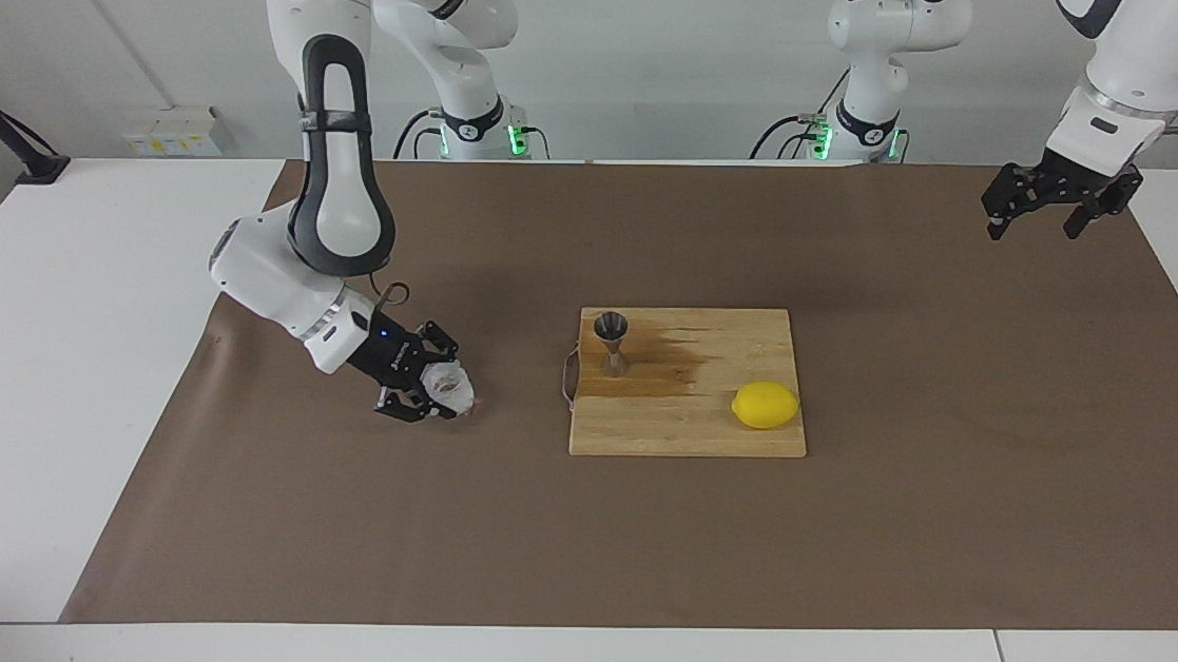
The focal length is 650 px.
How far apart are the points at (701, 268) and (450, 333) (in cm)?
42.3
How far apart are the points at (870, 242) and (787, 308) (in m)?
0.217
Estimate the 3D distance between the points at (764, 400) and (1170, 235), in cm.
86.7
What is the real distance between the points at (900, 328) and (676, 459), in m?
0.423
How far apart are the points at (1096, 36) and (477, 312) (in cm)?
87.1
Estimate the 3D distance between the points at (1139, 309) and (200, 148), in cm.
234.1
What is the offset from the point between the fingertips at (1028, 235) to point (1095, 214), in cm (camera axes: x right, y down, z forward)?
4.7, -2.0, -4.6
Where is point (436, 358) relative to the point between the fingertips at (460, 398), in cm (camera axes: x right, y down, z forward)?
-2.3, -6.0, -3.3
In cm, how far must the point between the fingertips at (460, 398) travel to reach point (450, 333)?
14.4
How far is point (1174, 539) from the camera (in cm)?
85.4
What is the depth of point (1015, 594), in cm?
80.6
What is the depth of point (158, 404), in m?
0.942
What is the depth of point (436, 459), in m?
0.900
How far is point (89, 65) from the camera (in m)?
1.754
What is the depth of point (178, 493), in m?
0.865
